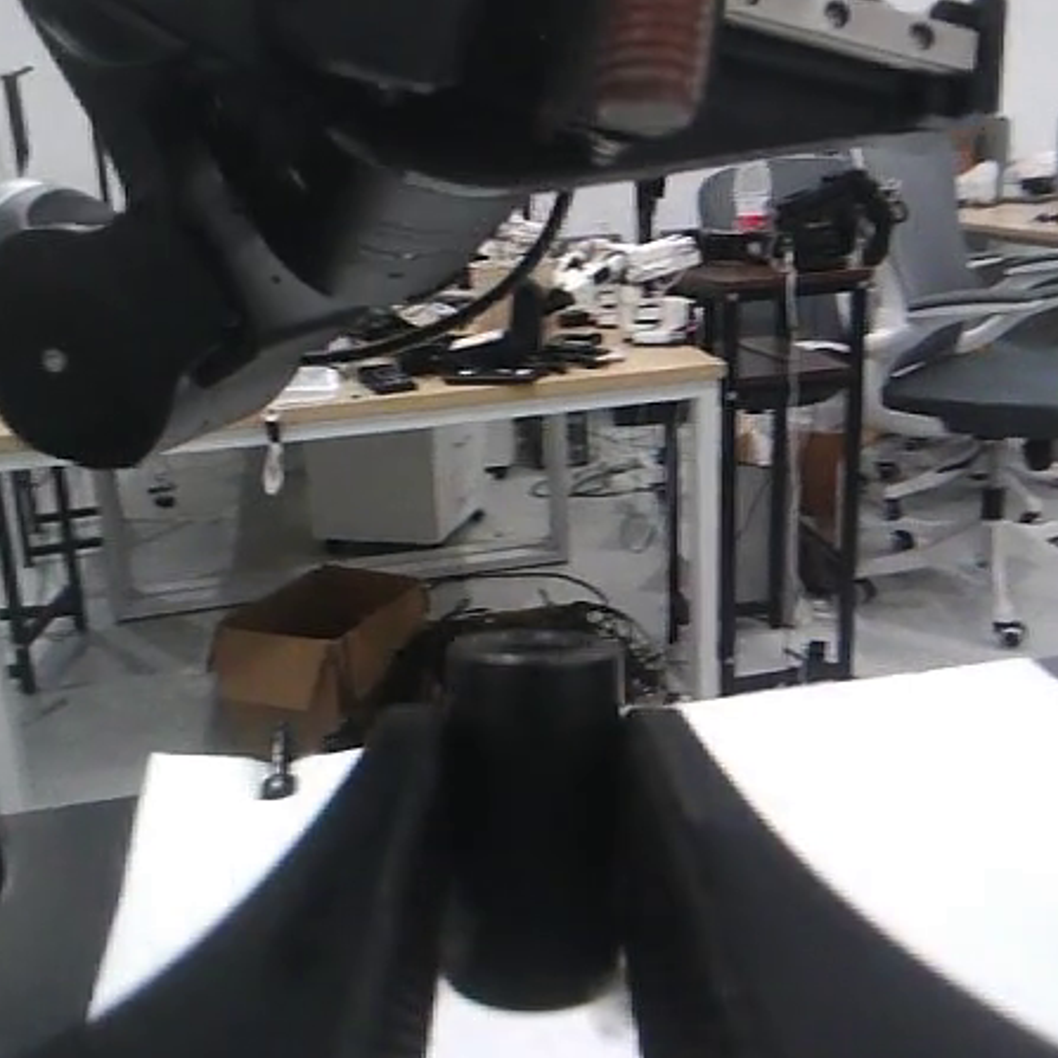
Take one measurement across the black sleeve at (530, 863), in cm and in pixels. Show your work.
Actual span: about 3.5 cm
Edges: (528, 1011), (534, 628)
Apparent span = sqrt((534 - 528)^2 + (1011 - 628)^2) = 383 px
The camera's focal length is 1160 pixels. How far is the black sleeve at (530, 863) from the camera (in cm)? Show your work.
Depth = focal length * actual span / apparent span = 1160 * 3.5 / 383 = 10.6 cm
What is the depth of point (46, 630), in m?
2.809
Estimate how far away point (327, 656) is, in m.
2.019
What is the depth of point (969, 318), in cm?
262.1
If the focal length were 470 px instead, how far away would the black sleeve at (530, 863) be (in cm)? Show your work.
Depth = focal length * actual span / apparent span = 470 * 3.5 / 383 = 4.3 cm
